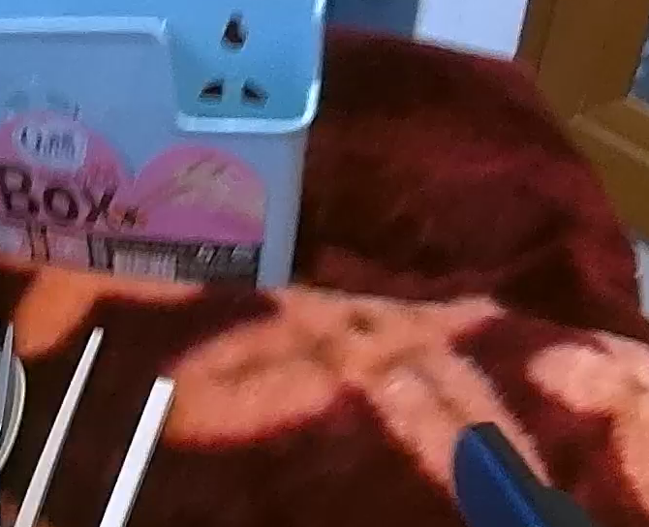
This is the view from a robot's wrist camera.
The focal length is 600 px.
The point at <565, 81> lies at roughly 52.8 inches from the camera.
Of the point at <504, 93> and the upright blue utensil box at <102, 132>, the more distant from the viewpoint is the point at <504, 93>.
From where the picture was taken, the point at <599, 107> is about 51.8 inches away.
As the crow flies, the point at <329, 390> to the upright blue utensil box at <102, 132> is 4.8 inches.
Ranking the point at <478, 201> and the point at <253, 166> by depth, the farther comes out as the point at <478, 201>.
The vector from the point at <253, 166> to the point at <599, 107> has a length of 53.5 inches.
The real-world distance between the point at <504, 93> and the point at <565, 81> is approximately 42.8 inches.
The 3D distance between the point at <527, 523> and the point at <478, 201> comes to 9.4 inches.
